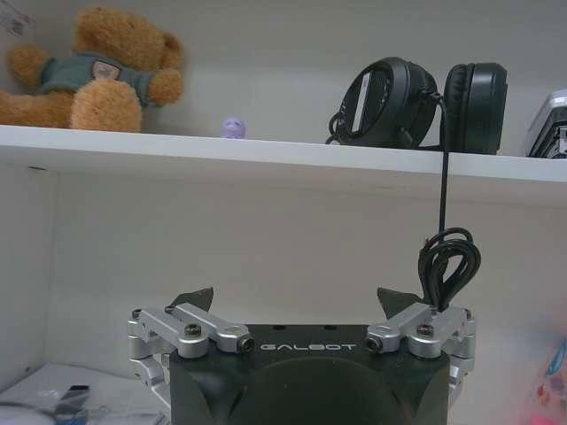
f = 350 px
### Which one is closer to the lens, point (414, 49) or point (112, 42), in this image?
Point (112, 42) is nearer the lens.

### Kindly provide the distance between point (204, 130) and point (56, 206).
About 27 centimetres apart.

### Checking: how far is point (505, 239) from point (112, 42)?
60 centimetres

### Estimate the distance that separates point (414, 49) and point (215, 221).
The distance is about 40 centimetres.

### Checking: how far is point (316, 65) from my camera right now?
Close to 53 centimetres.

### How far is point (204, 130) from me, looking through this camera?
About 54 centimetres.

